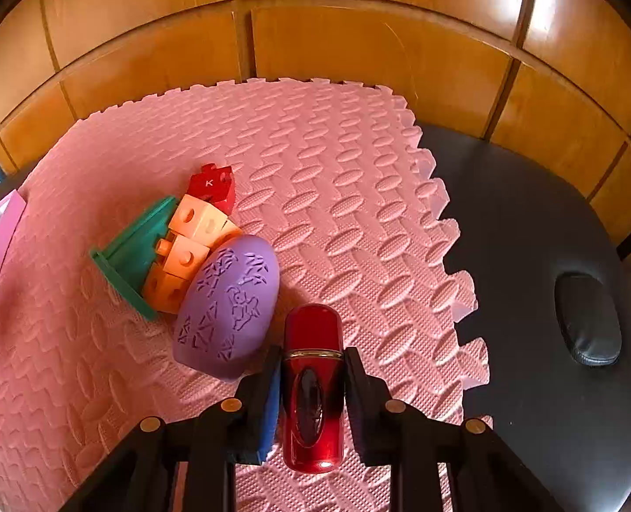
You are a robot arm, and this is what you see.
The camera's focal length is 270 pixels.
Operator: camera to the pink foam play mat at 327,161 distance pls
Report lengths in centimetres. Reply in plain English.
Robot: The range from the camera to the pink foam play mat at 327,161 is 20.9 centimetres.
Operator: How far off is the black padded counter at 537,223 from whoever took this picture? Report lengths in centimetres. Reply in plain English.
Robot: From the viewpoint of this photo, the black padded counter at 537,223 is 22.5 centimetres away.
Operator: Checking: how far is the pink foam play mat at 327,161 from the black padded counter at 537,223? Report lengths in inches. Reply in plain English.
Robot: The Euclidean distance from the pink foam play mat at 327,161 to the black padded counter at 537,223 measures 9.4 inches.
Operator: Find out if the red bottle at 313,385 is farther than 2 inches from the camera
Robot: Yes.
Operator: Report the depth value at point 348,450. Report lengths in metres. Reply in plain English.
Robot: The camera is separated from point 348,450 by 0.099 metres.
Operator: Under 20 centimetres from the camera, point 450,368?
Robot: Yes.
